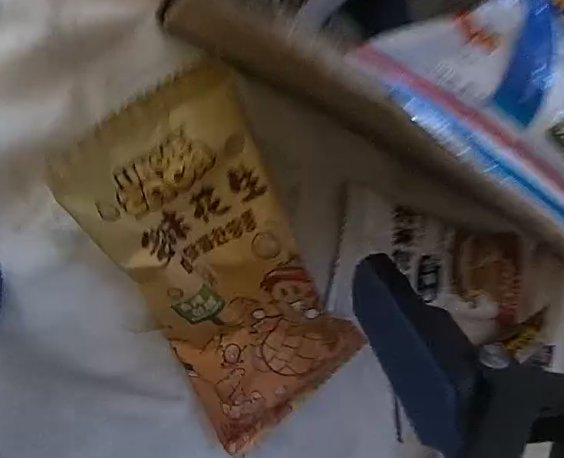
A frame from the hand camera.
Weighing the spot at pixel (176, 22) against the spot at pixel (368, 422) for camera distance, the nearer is the spot at pixel (176, 22).
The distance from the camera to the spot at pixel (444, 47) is eleven centimetres.
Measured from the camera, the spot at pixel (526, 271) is twenty-two centimetres away.
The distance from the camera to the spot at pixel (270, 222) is thirteen centimetres.
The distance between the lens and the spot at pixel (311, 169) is sixteen centimetres.
